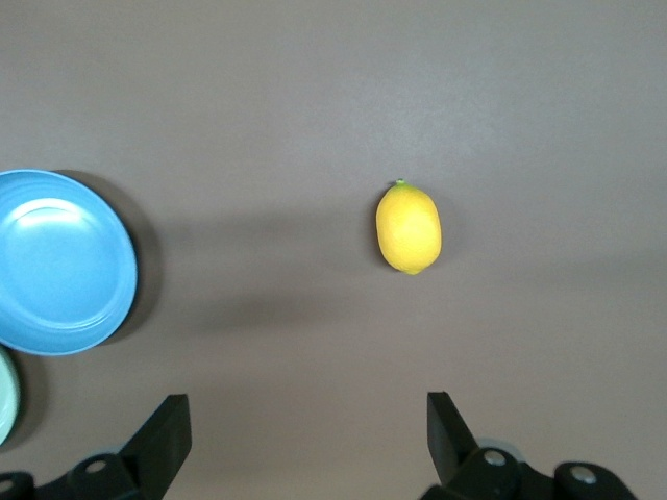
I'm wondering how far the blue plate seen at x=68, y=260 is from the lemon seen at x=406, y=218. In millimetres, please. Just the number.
362
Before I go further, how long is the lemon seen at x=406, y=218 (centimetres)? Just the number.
8.5
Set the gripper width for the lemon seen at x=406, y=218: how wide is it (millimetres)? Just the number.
59
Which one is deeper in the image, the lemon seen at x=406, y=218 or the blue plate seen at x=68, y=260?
blue plate
